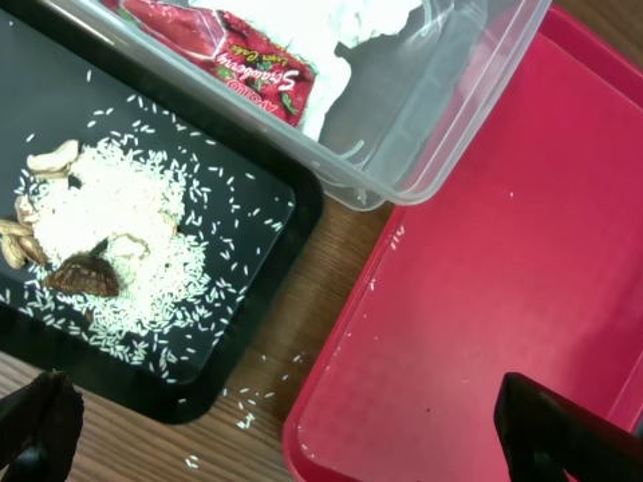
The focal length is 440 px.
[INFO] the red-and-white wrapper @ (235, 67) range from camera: 27.2 centimeters
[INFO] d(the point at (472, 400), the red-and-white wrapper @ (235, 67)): 31.9 centimeters
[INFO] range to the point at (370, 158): 32.1 centimeters
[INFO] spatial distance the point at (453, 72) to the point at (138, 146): 23.2 centimeters
